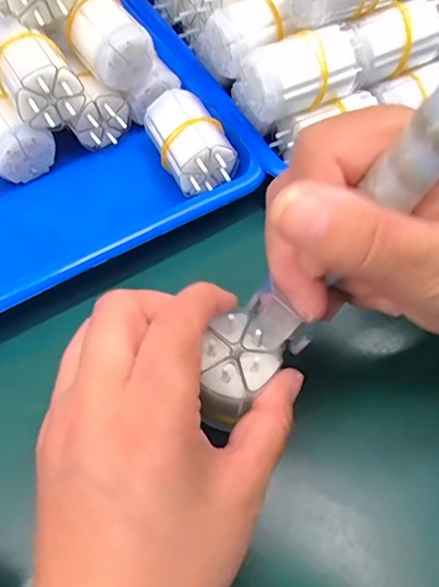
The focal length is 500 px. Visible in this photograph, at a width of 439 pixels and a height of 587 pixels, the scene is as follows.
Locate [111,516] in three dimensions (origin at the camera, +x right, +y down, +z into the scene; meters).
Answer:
(-0.033, 0.067, 0.151)

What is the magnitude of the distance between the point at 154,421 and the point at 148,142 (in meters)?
0.215

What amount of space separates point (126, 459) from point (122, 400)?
18 mm

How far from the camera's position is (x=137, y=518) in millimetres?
151

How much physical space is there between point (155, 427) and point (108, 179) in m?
0.212

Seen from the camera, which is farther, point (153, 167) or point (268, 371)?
point (153, 167)

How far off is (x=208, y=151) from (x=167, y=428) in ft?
0.581

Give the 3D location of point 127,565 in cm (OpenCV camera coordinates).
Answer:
(-2.8, 8.2, 15.0)

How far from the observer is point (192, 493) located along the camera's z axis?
0.159 m

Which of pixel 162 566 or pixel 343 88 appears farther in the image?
pixel 343 88

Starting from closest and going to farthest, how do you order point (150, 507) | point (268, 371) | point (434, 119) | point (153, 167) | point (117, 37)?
point (434, 119) → point (150, 507) → point (268, 371) → point (117, 37) → point (153, 167)

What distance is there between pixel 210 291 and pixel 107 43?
168 mm

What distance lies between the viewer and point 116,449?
15.2 cm

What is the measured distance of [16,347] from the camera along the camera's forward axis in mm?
274

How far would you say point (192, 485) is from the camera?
159mm

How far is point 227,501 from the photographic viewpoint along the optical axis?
168 millimetres

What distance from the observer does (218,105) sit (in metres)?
0.319

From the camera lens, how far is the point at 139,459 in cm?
15.2

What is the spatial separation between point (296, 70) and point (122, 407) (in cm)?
21.5

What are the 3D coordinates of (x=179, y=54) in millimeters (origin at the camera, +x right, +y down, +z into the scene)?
(-27, -163, 343)

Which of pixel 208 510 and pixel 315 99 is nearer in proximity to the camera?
pixel 208 510

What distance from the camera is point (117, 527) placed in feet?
0.495

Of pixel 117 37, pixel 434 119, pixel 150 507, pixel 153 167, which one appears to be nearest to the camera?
pixel 434 119
